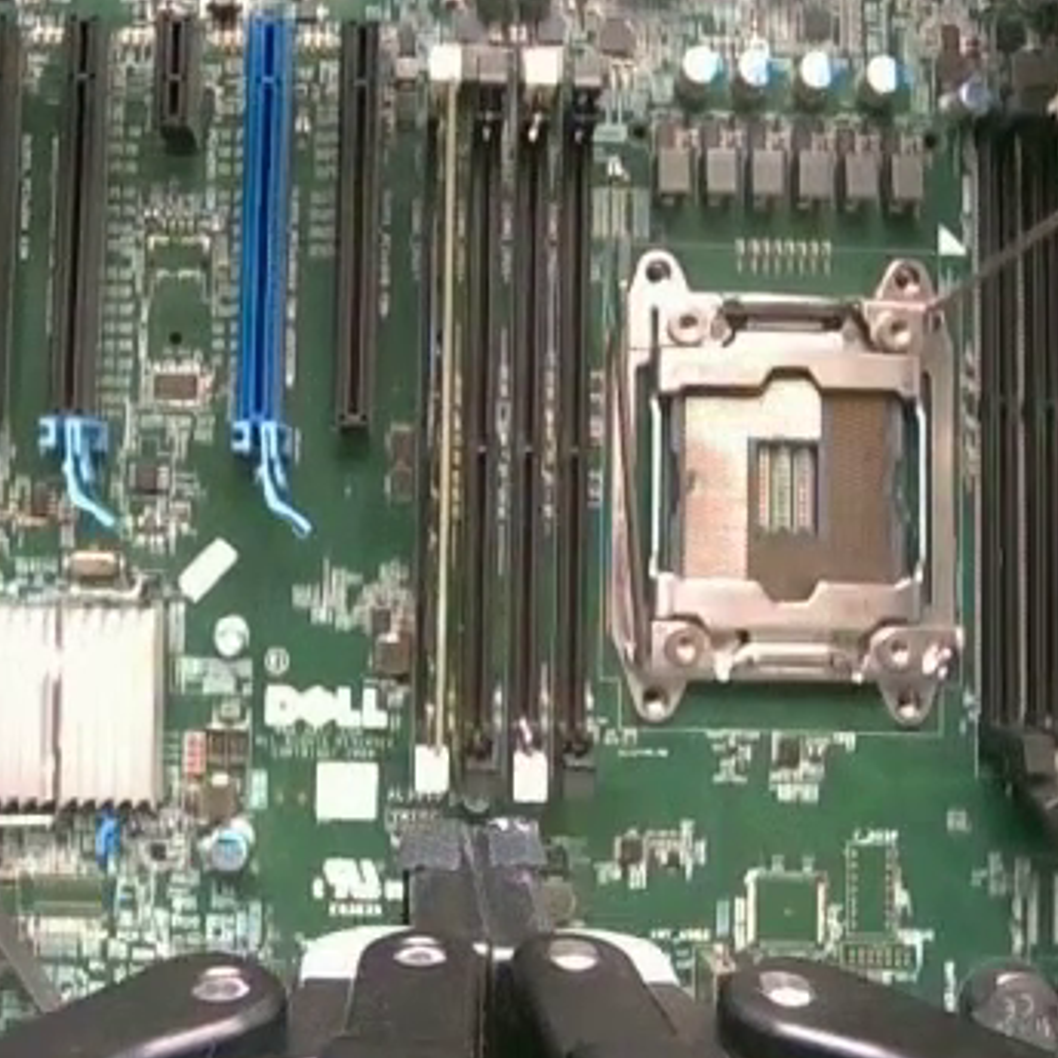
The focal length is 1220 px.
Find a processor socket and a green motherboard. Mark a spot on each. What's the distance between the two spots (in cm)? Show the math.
Processor socket: at (782, 429), depth ≈ 26.8 cm
Green motherboard: at (742, 813), depth ≈ 26.6 cm
Offset across the image ≈ 8.5 cm
Depth offset = 26.8 − 26.6 = 0.2 cm
Total distance = √(offset across the image² + depth offset²) = √(8.5² + 0.2²) = 8.5 cm
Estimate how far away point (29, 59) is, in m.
0.275
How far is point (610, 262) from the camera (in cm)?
27.3
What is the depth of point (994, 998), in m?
0.259
